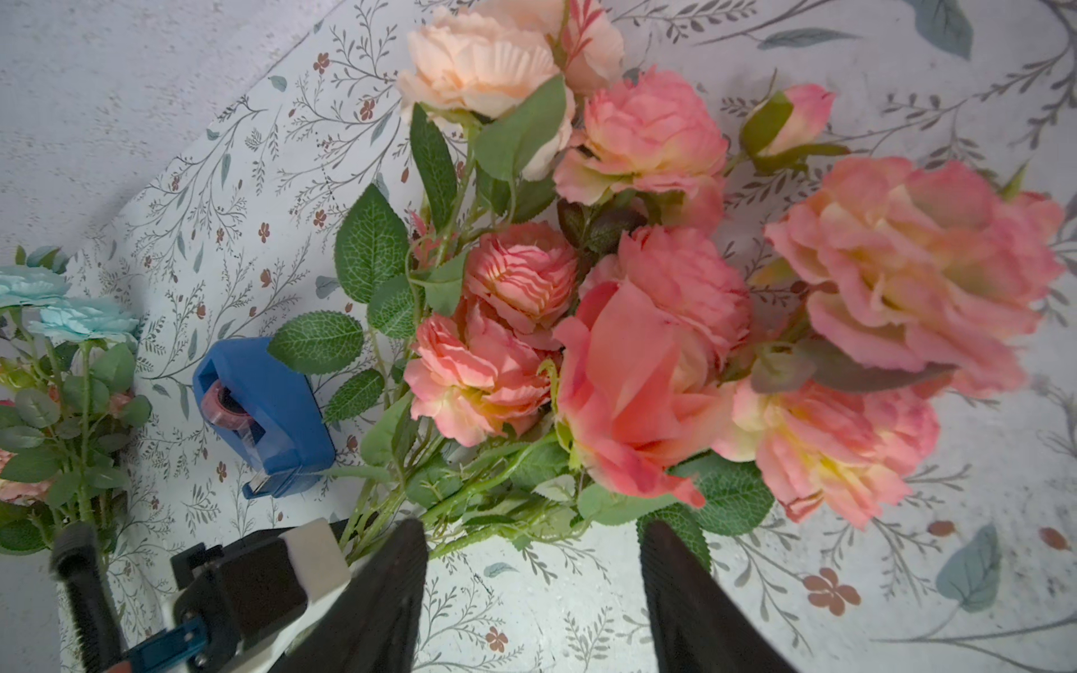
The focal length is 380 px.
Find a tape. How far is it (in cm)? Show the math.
Position in the image: (268, 414)
Edges: (223, 340), (304, 491)
Apparent size = √((304 - 223)² + (491 - 340)²) = 171 px
True size ≈ 12.4 cm
Distance = focal length · true size / apparent size = 380 · 12.4 / 171 = 27.6 cm
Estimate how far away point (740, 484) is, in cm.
14.5
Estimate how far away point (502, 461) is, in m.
0.171
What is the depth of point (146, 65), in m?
0.355
